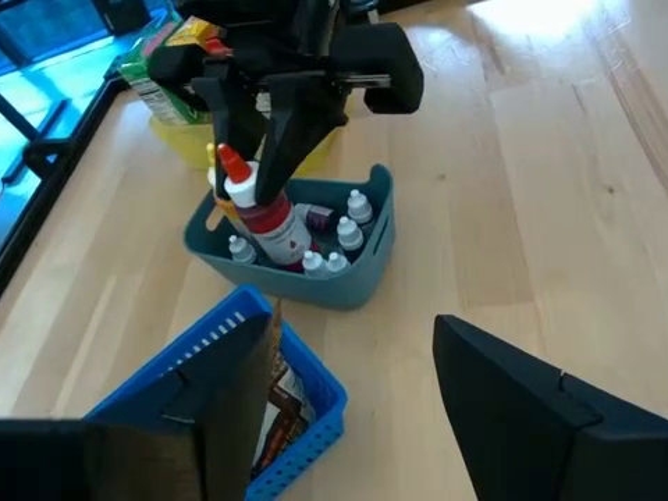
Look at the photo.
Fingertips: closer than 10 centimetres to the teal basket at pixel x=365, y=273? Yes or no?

no

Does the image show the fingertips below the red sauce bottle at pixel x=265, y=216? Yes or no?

Yes.

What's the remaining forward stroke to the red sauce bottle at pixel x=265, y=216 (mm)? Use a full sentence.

In the pointing direction, the distance still to close between the jaws and the red sauce bottle at pixel x=265, y=216 is 188 millimetres.

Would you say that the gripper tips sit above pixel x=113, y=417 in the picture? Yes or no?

Yes.

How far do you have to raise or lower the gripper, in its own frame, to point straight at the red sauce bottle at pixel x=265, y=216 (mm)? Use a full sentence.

The up/down move of the end effector in its own frame that lines it up with the red sauce bottle at pixel x=265, y=216 is 21 millimetres down.

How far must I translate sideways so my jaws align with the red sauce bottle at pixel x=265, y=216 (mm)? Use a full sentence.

The arm's lateral step to align the jaws with the red sauce bottle at pixel x=265, y=216 is 40 millimetres left.

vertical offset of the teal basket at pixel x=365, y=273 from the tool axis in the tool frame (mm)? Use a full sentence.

In the gripper frame, the vertical correction needed to align with the teal basket at pixel x=365, y=273 is 60 millimetres down.

